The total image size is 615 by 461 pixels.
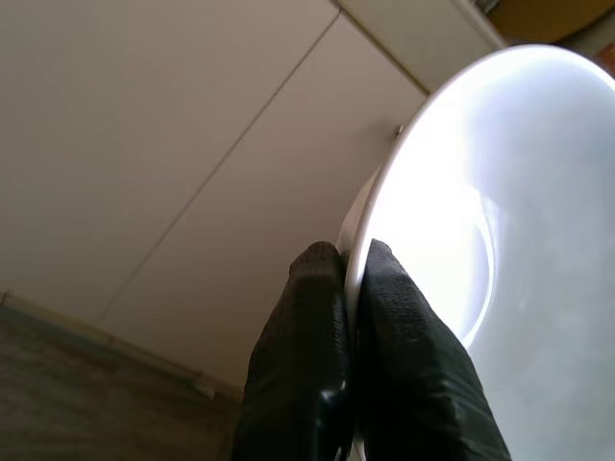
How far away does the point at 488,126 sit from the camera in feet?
0.39

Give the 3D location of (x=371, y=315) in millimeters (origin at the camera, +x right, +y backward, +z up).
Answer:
(11, -66, -15)

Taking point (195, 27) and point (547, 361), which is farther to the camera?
point (195, 27)

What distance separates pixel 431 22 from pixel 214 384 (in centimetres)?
81.4

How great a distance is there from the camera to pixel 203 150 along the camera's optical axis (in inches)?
19.05

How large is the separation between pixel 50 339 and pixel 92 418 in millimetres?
181

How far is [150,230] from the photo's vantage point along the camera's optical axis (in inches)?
22.83

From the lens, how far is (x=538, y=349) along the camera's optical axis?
14.9 centimetres

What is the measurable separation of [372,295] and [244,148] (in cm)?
43.0

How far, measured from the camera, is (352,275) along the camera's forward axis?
72 mm

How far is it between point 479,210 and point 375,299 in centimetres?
9.2

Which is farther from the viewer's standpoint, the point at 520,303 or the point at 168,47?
the point at 168,47

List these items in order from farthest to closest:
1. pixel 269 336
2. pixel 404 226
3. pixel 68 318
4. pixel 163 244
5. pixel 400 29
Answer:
1. pixel 68 318
2. pixel 163 244
3. pixel 400 29
4. pixel 404 226
5. pixel 269 336

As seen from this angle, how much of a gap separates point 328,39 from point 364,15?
0.134ft

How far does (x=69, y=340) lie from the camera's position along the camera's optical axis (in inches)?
31.47

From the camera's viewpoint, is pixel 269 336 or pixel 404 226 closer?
pixel 269 336

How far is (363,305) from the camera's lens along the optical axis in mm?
69

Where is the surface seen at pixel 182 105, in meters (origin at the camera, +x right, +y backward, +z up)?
(-0.145, -0.447, 0.138)

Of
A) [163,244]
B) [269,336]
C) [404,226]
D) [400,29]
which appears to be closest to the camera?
[269,336]

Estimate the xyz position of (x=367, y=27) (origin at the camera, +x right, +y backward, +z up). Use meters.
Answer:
(0.058, -0.378, 0.192)

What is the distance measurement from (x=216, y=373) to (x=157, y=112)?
59.7cm

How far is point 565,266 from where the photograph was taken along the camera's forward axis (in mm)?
150

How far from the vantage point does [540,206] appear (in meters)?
0.14
